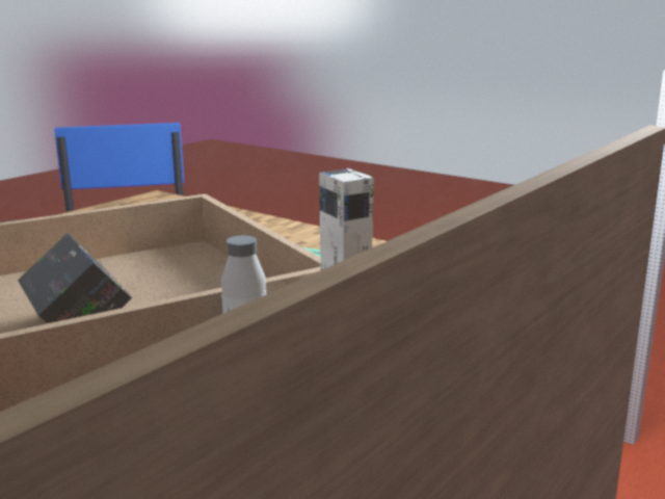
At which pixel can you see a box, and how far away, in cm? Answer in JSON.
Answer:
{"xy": [71, 284], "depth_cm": 79.5}

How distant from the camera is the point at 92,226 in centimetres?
109.2

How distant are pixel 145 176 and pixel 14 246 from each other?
5.376 ft

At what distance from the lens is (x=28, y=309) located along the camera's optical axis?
3.049ft

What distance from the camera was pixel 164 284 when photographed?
100.9cm

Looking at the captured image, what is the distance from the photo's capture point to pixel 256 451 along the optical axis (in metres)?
0.38

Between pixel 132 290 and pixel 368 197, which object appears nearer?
pixel 368 197

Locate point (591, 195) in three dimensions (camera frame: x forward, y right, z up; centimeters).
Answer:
(72.8, 25.2, 5.2)

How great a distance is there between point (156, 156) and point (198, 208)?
1540 mm

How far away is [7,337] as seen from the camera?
0.68m

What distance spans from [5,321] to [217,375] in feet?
2.10

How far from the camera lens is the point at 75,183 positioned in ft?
8.54

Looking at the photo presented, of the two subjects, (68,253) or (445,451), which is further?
(68,253)

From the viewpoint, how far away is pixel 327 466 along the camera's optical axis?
1.443 ft

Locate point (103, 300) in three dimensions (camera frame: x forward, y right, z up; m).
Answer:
(0.818, -0.251, -0.056)

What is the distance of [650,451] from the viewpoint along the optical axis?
2.19 metres

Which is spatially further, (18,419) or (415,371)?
(415,371)

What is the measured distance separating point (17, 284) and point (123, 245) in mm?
167
